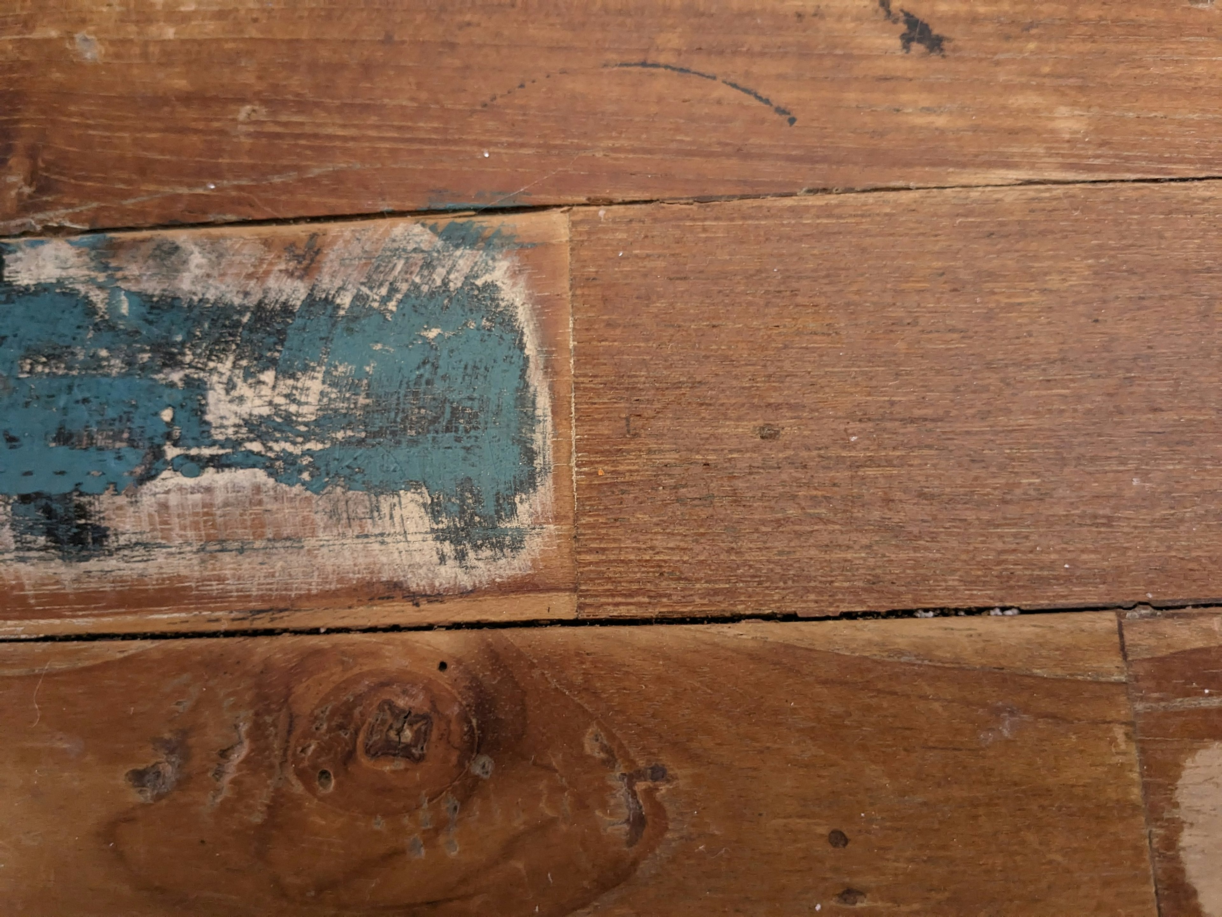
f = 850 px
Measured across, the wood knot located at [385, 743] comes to 4 centimetres.
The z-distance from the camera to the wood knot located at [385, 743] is 18 centimetres.
